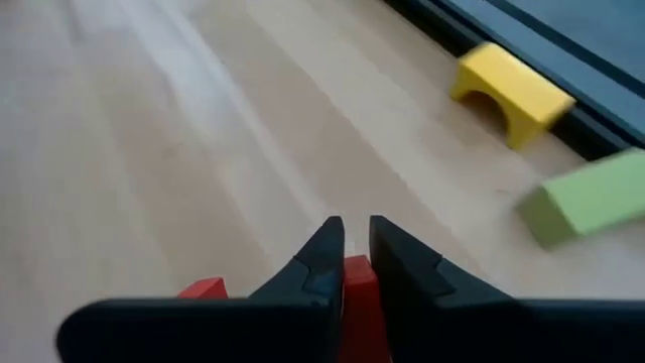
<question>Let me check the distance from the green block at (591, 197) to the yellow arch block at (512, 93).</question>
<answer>About 70 millimeters.</answer>
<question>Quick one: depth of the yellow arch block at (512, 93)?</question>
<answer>About 190 millimeters.</answer>
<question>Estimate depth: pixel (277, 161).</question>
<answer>About 212 millimeters.</answer>
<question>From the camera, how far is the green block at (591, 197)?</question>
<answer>About 159 millimeters.</answer>
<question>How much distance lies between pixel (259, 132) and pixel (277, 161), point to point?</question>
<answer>About 27 millimeters.</answer>
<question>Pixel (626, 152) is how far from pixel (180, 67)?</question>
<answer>About 302 millimeters.</answer>
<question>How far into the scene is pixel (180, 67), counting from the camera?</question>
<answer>About 258 millimeters.</answer>
